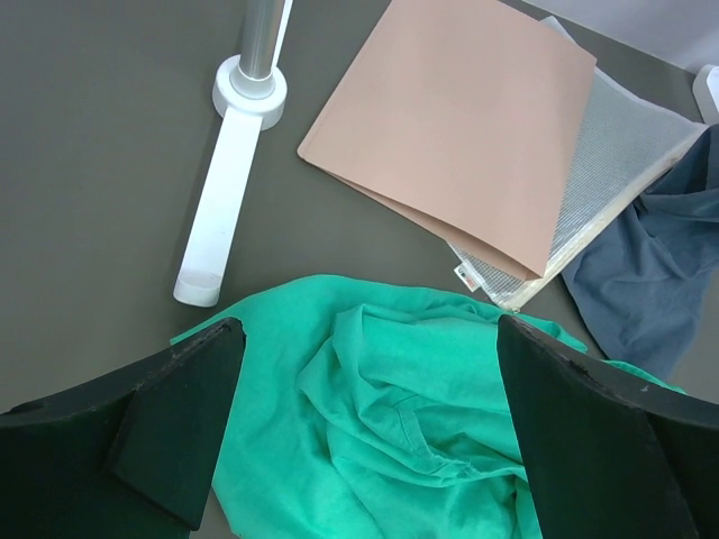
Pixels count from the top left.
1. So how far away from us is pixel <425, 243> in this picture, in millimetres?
About 387 mm.
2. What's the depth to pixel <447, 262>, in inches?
About 15.3 in.
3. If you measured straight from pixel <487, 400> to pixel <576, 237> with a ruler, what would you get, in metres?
About 0.202 m.
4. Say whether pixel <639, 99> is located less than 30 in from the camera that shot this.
Yes.
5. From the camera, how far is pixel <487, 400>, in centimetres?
About 30.2 cm.
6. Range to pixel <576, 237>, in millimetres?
About 415 mm.
